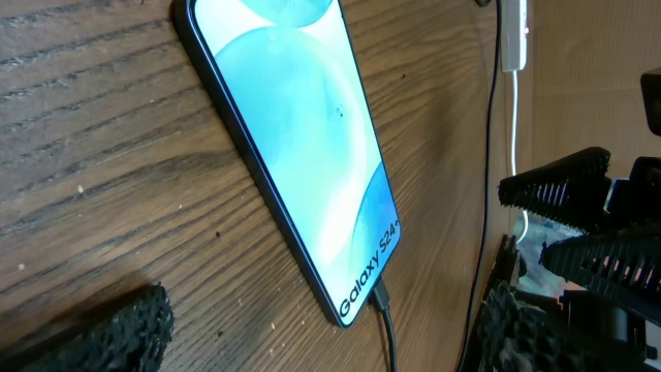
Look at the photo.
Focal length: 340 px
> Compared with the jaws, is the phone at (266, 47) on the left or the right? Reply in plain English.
Going by the photo, left.
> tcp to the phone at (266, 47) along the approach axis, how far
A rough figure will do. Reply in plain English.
Estimated 51 mm.
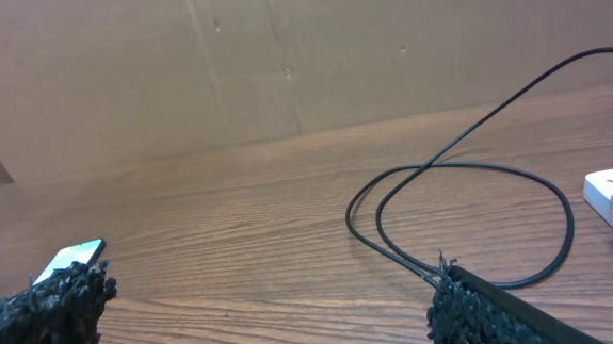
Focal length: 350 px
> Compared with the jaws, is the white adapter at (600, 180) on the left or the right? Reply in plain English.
Going by the photo, right.
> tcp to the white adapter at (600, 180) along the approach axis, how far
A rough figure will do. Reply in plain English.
Estimated 192 mm.
